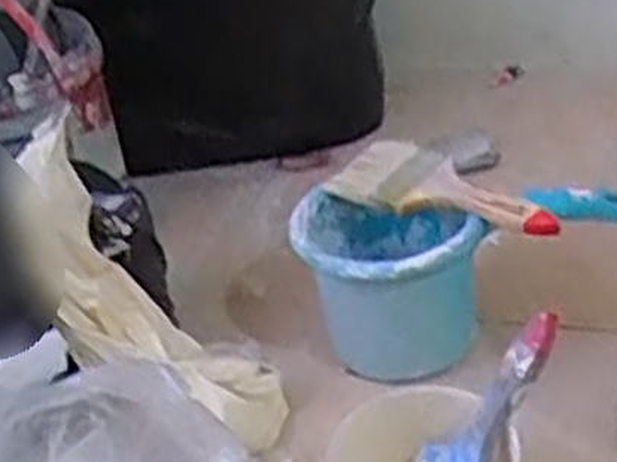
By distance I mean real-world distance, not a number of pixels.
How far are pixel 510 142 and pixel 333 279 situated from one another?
0.42 m

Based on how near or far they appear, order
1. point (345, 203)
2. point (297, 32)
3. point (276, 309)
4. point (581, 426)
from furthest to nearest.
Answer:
1. point (297, 32)
2. point (276, 309)
3. point (345, 203)
4. point (581, 426)

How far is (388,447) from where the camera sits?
2.441 ft

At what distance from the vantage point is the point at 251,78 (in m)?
1.20

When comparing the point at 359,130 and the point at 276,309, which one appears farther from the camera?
the point at 359,130

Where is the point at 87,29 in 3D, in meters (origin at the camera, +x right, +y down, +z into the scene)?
(-0.203, -0.186, 1.092)

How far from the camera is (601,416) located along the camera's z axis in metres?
0.82

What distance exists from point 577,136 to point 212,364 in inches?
17.69

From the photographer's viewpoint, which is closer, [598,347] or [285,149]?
[598,347]

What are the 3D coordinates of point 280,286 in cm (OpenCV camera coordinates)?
(-2.4, 4.9, 100.5)

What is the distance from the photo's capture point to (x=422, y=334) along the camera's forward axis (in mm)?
849

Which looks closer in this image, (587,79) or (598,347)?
(598,347)

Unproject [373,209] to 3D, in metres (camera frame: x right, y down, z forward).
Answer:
(0.050, -0.017, 0.886)

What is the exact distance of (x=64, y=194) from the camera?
2.772 ft

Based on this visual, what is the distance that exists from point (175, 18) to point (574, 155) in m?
0.42

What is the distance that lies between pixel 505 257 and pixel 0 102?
1.482 ft

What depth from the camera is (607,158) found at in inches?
42.42

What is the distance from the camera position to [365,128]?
1209mm

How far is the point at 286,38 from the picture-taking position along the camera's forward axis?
1160 millimetres

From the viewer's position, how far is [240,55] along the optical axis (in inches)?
46.55

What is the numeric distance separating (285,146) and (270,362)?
39.0cm

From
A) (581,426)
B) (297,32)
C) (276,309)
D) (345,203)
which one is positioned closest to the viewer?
(581,426)

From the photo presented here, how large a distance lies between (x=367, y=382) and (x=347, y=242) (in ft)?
0.38
